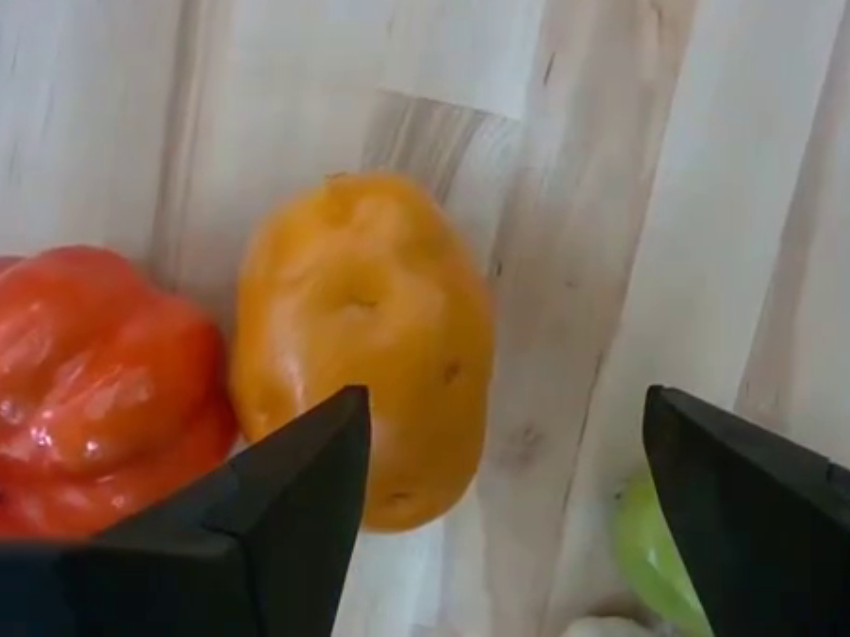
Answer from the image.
In the gripper's forward direction, the gap from the tips to the ribbed red tomato at pixel (38, 393) measures 14 mm.
The left/right gap between the gripper fingers and the orange fruit at pixel (365, 344) measures 30 mm to the left.
The left/right gap between the gripper fingers and the ribbed red tomato at pixel (38, 393) measures 96 mm to the left.
